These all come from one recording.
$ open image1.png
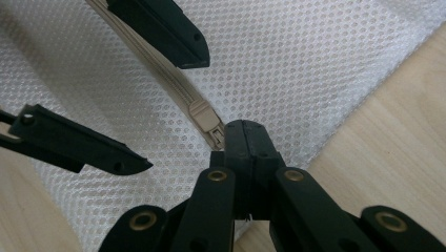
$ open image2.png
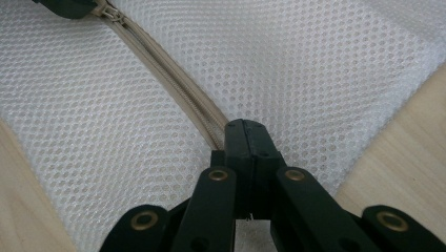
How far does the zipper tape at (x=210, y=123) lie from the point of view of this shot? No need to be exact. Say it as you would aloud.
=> Eleven centimetres
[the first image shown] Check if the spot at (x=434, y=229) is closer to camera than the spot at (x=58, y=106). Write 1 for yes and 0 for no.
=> 1
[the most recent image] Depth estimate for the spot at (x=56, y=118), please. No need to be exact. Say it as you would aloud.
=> Twelve centimetres
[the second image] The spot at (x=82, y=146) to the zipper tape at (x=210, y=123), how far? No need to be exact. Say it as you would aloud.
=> Seven centimetres
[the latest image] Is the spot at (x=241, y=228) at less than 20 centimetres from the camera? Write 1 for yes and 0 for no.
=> 1
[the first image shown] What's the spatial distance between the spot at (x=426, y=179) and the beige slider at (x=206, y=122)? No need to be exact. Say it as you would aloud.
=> Eleven centimetres
